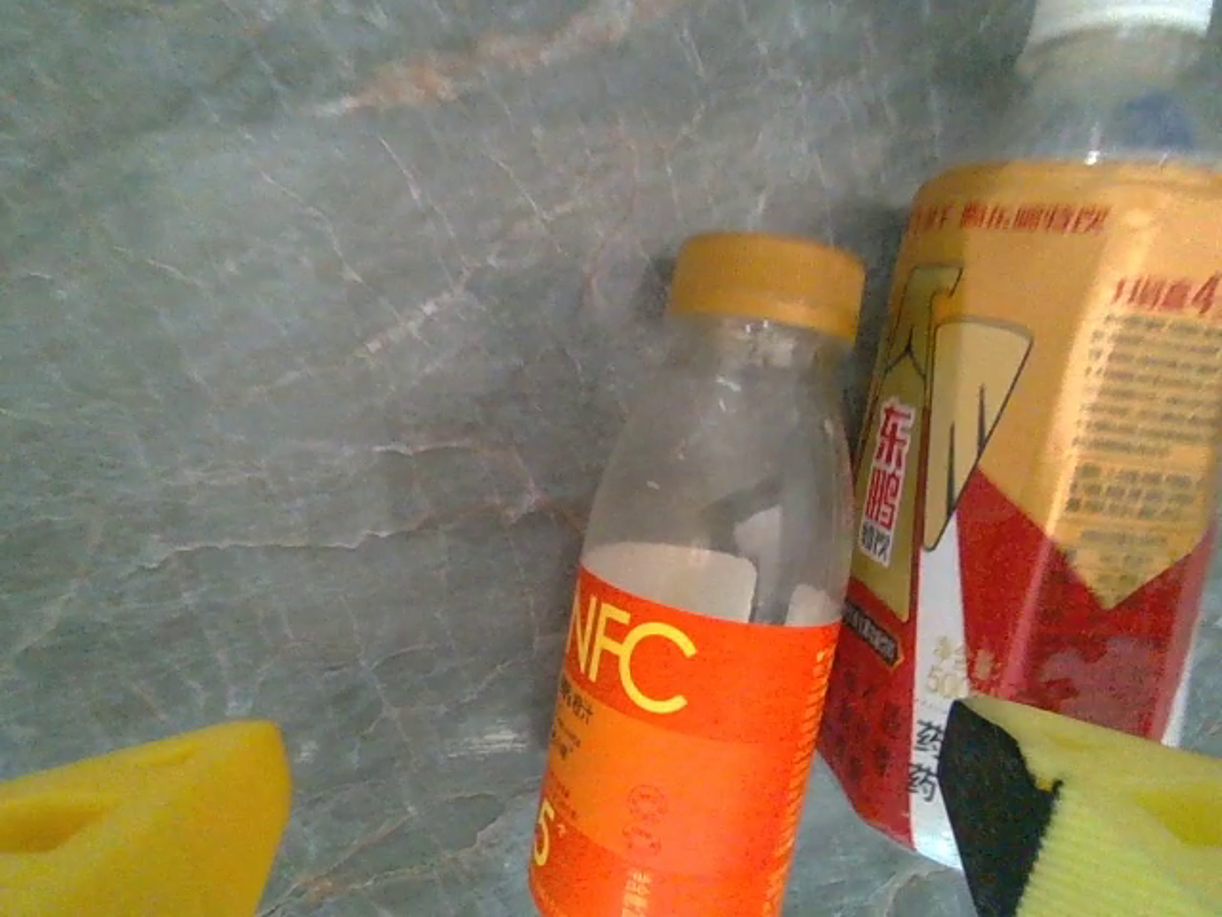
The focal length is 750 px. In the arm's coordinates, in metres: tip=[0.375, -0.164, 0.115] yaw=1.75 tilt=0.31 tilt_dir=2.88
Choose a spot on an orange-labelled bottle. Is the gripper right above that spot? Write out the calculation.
Orange-labelled bottle: at (699, 667)
Going straight down, the gripper lands at: (571, 574)
Offset right in the image: about 0.021 m
Offset up in the image: about -0.012 m
Image right, in the arm's axes = (cos(yaw), sin(yaw)) = (cos(1.75), sin(1.75)) = (-0.178, 0.984)
Image up, in the arm's axes = (-sin(yaw), cos(yaw)) = (-0.984, -0.178)
Move = offset right * image right + offset up * image up = 0.021 * (-0.178, 0.984) + (-0.012) * (-0.984, -0.178) = (0.008, 0.023) m
Goal = tip + move = (0.375, -0.164) + (0.008, 0.023) = (0.383, -0.141) m
Length of the move = sqrt(0.008^2 + 0.023^2) = 0.024 m
Lined up (within 0.02 m)? 0.024 >= 0.02, so no
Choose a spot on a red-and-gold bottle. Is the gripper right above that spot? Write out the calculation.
Red-and-gold bottle: at (1043, 495)
Going straight down, the gripper lands at: (571, 574)
Offset right in the image: about 0.082 m
Offset up in the image: about 0.020 m
Image right, in the arm's axes = (cos(yaw), sin(yaw)) = (cos(1.75), sin(1.75)) = (-0.178, 0.984)
Image up, in the arm's axes = (-sin(yaw), cos(yaw)) = (-0.984, -0.178)
Move = offset right * image right + offset up * image up = 0.082 * (-0.178, 0.984) + 0.020 * (-0.984, -0.178) = (-0.034, 0.077) m
Goal = tip + move = (0.375, -0.164) + (-0.034, 0.077) = (0.341, -0.087) m
Length of the move = sqrt((-0.034)^2 + 0.077^2) = 0.084 m
Lined up (within 0.02 m)? 0.084 >= 0.02, so no
